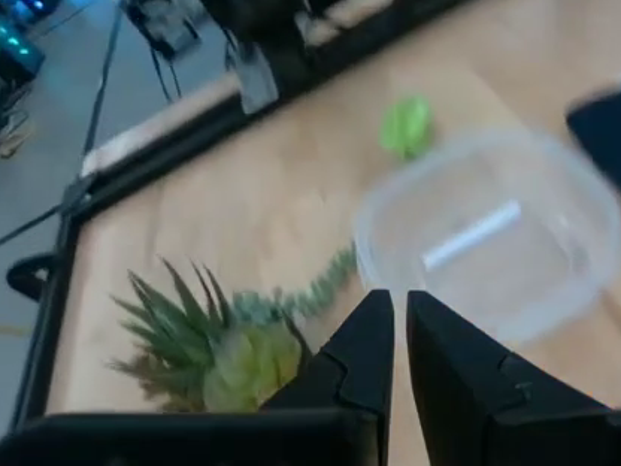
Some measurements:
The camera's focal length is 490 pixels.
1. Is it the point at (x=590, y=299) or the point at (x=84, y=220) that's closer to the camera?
Looking at the point at (x=590, y=299) and the point at (x=84, y=220), the camera sits closer to the point at (x=590, y=299).
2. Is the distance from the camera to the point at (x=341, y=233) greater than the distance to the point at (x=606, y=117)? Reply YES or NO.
YES
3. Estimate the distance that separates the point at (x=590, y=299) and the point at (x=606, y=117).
A straight line from the point at (x=590, y=299) to the point at (x=606, y=117) would be 15.7 centimeters long.
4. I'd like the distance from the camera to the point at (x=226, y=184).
Measured from the camera, the point at (x=226, y=184) is 57.6 centimeters away.
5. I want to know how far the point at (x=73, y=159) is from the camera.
From the lens, the point at (x=73, y=159) is about 280.8 centimeters away.
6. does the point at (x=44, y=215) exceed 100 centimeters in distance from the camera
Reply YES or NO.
YES
